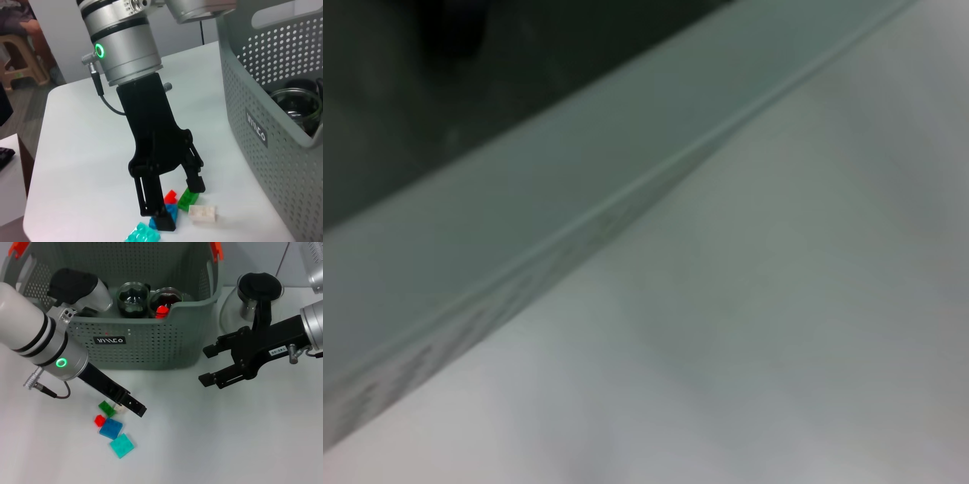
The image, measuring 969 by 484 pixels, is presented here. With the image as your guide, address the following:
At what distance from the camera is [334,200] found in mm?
233

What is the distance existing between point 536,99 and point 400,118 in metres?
0.039

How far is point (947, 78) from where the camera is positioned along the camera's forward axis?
1.069ft

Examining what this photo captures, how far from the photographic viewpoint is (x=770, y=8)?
0.096 meters

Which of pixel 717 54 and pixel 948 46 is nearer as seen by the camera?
pixel 717 54

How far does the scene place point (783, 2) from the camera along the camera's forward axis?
9.7 cm

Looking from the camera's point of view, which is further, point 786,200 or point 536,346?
point 786,200

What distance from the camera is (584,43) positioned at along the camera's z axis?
27.6cm

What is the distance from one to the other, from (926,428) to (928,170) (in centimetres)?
8.5

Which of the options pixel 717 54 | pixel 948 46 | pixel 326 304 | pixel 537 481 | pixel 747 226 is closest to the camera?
pixel 326 304

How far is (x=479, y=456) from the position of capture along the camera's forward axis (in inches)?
8.93

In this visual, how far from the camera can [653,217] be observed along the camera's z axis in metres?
0.266

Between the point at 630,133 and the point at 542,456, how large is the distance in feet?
0.533

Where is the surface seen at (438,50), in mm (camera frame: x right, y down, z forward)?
(-55, -51, 245)

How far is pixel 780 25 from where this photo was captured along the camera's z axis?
9.6cm

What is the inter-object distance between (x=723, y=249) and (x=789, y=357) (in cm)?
3.6

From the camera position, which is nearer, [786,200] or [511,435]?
[511,435]

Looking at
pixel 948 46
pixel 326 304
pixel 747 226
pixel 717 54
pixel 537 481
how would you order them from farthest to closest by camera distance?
pixel 948 46 > pixel 747 226 > pixel 537 481 > pixel 717 54 > pixel 326 304

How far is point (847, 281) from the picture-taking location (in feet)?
0.926

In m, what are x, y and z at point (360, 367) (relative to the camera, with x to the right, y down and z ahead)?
(-0.021, 0.009, 0.069)

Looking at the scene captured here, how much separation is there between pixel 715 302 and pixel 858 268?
51 millimetres

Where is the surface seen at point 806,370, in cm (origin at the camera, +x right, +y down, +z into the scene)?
(4.6, 3.7, 26.7)

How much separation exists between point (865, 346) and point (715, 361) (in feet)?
0.163
